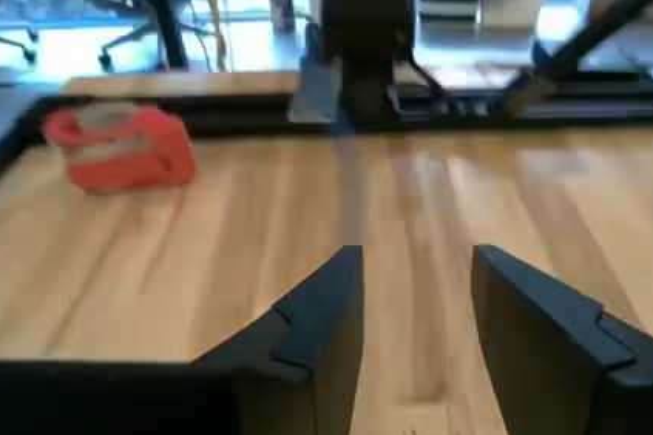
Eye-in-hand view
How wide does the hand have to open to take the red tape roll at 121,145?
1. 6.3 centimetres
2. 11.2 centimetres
2
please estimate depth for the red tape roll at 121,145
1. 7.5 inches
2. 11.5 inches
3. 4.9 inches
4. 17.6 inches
4
